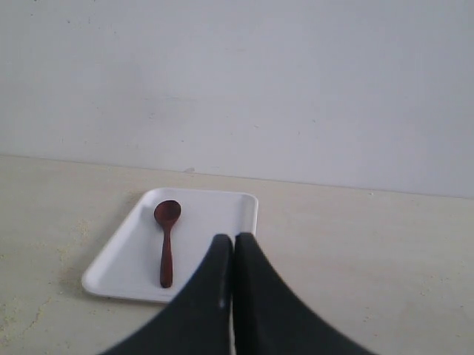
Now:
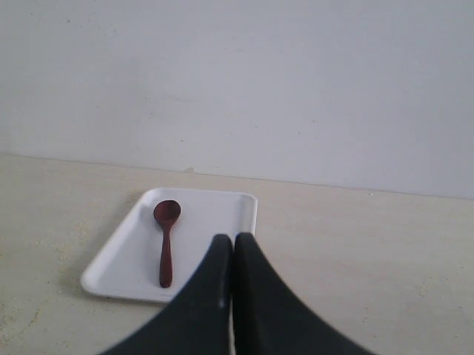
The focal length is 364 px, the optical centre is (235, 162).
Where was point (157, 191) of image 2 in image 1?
[157, 191]
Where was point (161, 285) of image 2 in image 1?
[162, 286]
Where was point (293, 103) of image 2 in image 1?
[293, 103]
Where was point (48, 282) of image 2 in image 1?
[49, 283]
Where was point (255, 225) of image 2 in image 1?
[256, 225]
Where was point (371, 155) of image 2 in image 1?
[371, 155]
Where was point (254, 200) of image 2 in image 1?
[255, 200]
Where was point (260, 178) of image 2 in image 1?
[260, 178]
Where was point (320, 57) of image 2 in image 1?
[320, 56]
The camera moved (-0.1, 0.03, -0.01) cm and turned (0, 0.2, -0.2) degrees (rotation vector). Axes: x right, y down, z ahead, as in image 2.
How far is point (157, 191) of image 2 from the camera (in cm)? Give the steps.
Same point in image 1: (157, 191)
Lens distortion: small
With the camera's turn undone = (157, 191) rotated by (0, -0.2, 0.2) degrees = (156, 191)
Disparity in x = 156 − 157 = -1 px, too small to triangulate
Estimated depth ≈ 63.2 cm
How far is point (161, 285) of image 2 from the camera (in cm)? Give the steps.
Same point in image 1: (162, 286)
Lens distortion: small
With the camera's turn undone = (162, 286) rotated by (0, -0.2, 0.2) degrees = (160, 286)
Disparity in x = 160 − 161 = -1 px, too small to triangulate
Estimated depth ≈ 43.0 cm
